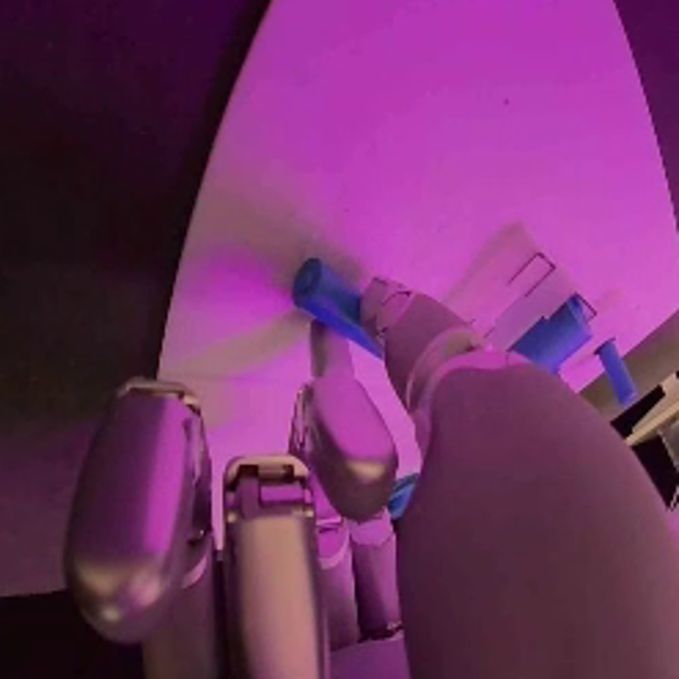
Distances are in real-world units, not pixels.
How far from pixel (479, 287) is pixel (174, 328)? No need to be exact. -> 5 in
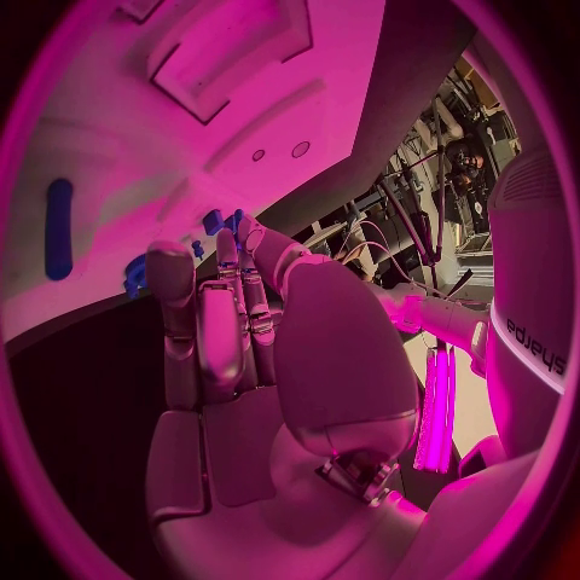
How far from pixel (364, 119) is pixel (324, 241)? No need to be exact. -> 61 in
